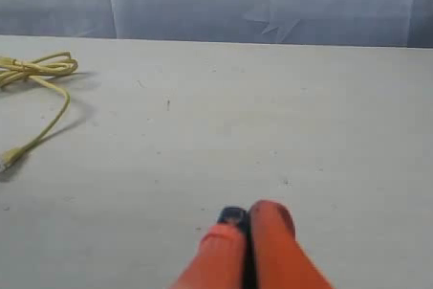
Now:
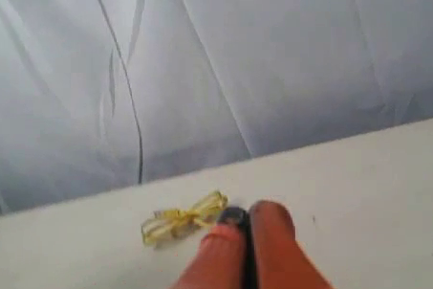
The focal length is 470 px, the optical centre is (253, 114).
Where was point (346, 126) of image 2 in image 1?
[226, 36]
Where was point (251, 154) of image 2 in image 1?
[118, 34]
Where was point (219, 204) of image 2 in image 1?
[68, 66]
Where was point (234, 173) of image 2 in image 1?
[93, 45]
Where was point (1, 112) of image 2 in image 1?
out of view
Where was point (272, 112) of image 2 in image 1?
out of view
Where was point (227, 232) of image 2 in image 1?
on the gripper
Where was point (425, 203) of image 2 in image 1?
[282, 109]
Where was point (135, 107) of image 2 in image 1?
out of view
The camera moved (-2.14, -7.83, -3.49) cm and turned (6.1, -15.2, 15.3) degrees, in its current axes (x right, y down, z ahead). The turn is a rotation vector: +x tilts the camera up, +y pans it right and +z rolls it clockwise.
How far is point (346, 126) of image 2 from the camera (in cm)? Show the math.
Match in image 1: (226, 36)
Lens distortion: small
Without the rotation = (226, 36) rotated by (-6.1, 15.2, -15.3) degrees = (337, 79)
Parallax in y = 79 - 126 = -47 px
Pixels from centre = 79 - 114 = -35 px
Depth = (focal length × move down - pixels from centre × move ahead) / parallax = (470 × (-7.83) - (-35) × (-3.49)) / (-47) = (-3680.1 - 122.15) / (-47) = -3802.25 / (-47) = 80.9 cm
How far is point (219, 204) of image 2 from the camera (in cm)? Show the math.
Match in image 1: (68, 66)
Lens distortion: small
Without the rotation = (68, 66) rotated by (-6.1, 15.2, -15.3) degrees = (201, 149)
Parallax in y = 149 - 204 = -55 px
Pixels from centre = 149 - 114 = 35 px
Depth = (focal length × move down - pixels from centre × move ahead) / parallax = (470 × (-7.83) - 35 × (-3.49)) / (-55) = (-3680.1 - (-122.15)) / (-55) = -3557.95 / (-55) = 64.7 cm
